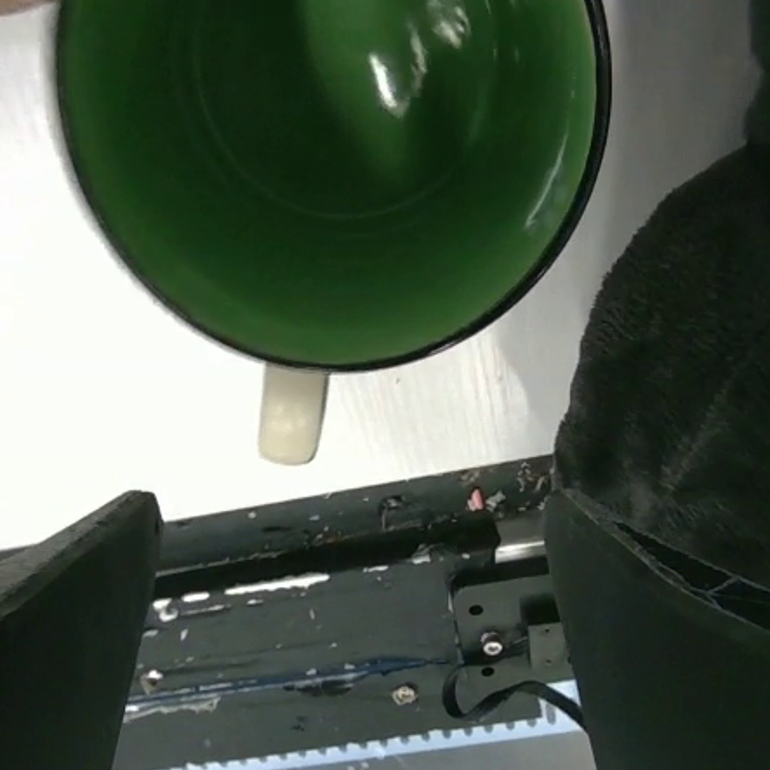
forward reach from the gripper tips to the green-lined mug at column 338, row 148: 135 mm
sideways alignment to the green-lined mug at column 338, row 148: 5 mm to the left
